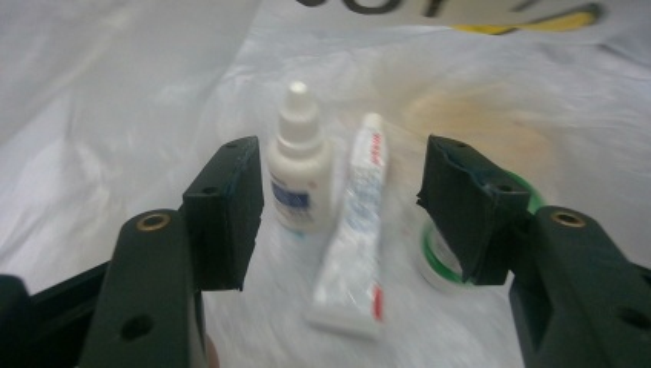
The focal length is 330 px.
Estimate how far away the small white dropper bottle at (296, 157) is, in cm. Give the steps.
Physical span ~ 2.9 cm
Edge pixels: (267, 157), (333, 157)
Apparent span = 333 - 267 = 66 px
Distance = focal length * physical span / apparent span = 330 * 2.9 / 66 = 14.5 cm
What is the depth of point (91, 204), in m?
0.186
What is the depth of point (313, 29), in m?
0.260
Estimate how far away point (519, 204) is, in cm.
7.2
